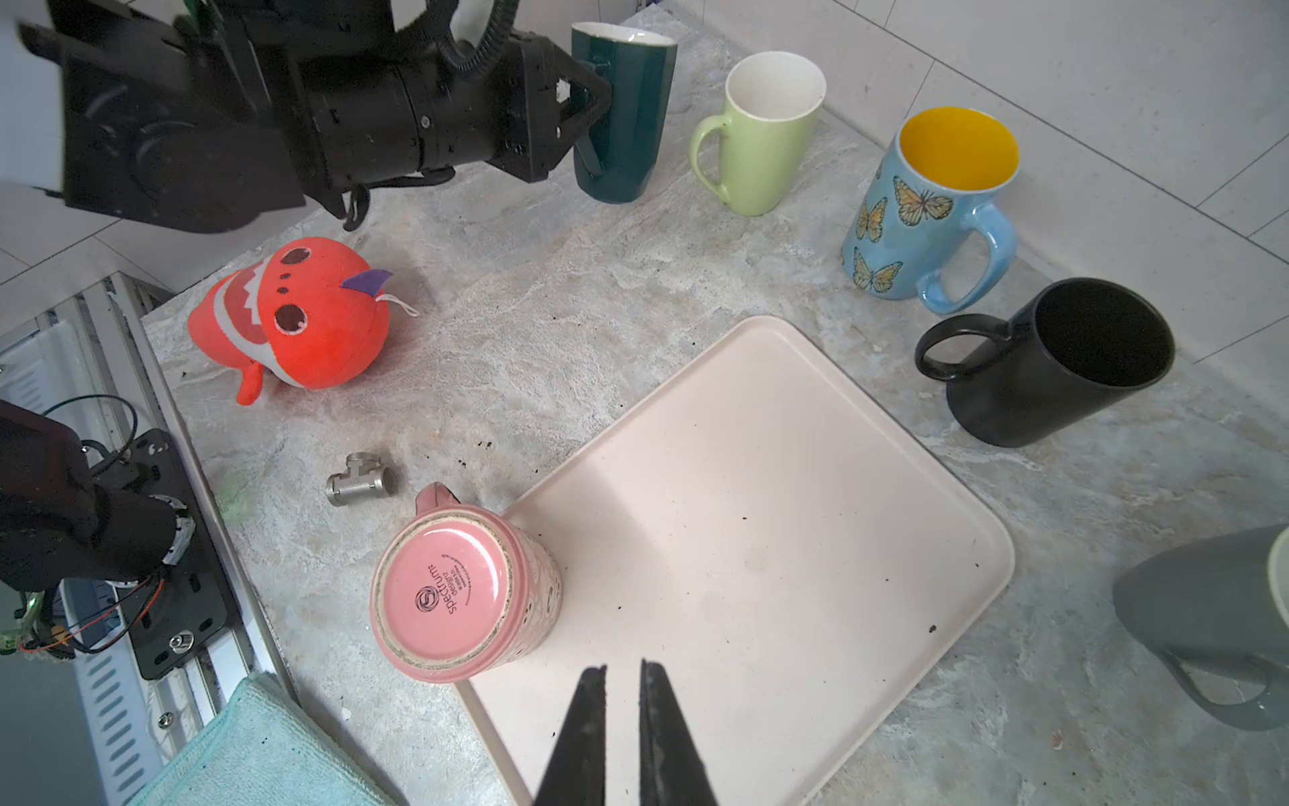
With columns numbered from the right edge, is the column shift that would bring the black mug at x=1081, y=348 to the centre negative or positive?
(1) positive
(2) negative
(1)
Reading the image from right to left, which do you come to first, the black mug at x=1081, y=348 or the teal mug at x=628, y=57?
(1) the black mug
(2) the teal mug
(1)
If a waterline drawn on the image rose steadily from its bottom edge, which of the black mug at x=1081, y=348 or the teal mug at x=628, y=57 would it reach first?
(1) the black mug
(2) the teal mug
(1)
